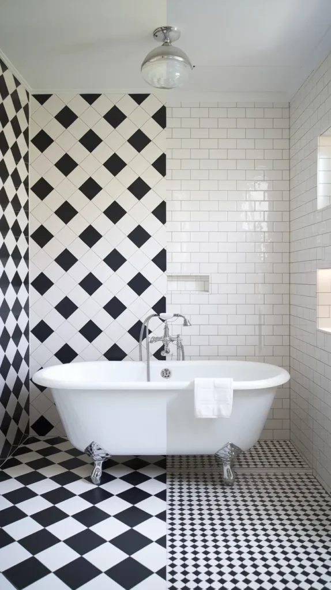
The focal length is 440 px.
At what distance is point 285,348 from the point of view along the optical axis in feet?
12.7

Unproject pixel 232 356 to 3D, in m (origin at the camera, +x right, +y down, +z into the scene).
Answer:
(0.58, 0.54, 3.86)

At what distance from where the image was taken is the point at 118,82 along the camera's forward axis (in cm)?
365

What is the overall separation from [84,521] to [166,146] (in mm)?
2920

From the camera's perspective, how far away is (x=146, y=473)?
10.2 ft

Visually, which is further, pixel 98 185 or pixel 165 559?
pixel 98 185

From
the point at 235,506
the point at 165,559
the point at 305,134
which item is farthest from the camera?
the point at 305,134

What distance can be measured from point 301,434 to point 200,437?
1086mm

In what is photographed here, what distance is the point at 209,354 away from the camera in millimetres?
3857

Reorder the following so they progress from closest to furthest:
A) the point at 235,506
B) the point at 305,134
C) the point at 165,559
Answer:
the point at 165,559
the point at 235,506
the point at 305,134

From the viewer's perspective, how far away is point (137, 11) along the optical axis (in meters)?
2.64

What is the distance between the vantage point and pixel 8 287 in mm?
3428

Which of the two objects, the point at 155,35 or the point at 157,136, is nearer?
the point at 155,35

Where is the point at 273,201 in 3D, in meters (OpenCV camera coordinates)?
(0.94, -0.81, 3.86)

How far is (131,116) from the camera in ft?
12.5

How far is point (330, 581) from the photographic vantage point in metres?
1.98

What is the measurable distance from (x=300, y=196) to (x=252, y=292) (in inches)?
35.0

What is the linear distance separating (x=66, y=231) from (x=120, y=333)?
100 centimetres

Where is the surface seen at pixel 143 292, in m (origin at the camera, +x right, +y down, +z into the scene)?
(-0.19, -0.02, 3.83)

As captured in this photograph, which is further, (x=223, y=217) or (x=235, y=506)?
(x=223, y=217)

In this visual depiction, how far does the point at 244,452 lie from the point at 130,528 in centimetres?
142

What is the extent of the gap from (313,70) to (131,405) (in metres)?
2.71

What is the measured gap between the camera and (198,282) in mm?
3900
